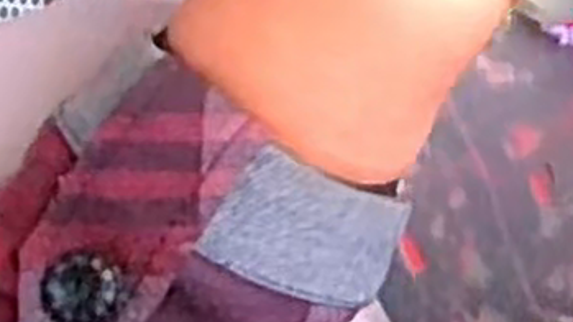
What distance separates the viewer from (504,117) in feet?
2.58

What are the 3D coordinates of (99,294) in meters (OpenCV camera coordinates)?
(-0.041, 0.029, 0.267)

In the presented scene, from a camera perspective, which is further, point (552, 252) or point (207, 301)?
point (552, 252)

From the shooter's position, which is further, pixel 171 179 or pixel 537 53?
pixel 537 53

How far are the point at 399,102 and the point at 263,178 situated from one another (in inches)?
1.38

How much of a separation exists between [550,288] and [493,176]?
0.277 feet

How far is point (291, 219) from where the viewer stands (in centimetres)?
27.1

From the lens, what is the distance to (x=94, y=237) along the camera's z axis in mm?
269

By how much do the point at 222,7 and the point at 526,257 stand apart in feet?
1.87

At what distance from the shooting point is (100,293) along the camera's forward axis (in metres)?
0.27

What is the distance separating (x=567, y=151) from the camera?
779mm

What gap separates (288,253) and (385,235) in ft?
0.09

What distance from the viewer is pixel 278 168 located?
26.4 cm

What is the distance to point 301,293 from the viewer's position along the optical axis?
282 millimetres

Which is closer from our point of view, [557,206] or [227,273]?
[227,273]

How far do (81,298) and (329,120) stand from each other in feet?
0.22

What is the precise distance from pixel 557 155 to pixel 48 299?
1.850 ft

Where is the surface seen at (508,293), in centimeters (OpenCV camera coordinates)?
(15.1, 9.0, 80.4)

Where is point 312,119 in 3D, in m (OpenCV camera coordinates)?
(0.006, -0.009, 0.262)

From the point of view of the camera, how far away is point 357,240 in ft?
0.94

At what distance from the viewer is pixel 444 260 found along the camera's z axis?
2.667 feet
